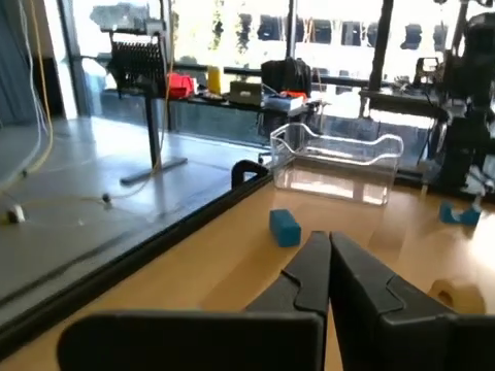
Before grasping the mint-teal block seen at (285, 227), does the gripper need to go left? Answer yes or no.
Yes.
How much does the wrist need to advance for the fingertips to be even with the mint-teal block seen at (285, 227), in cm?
Around 33.3 cm.
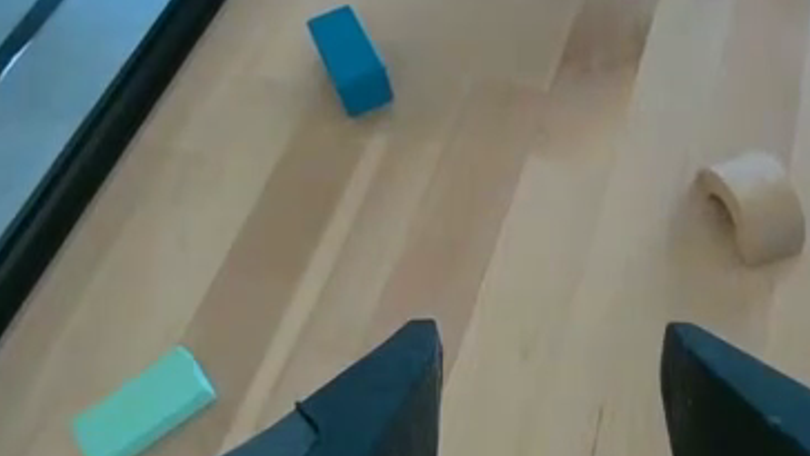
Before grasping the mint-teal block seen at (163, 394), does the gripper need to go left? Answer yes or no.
Yes.
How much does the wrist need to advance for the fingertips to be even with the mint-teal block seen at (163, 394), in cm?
Around 20.3 cm.
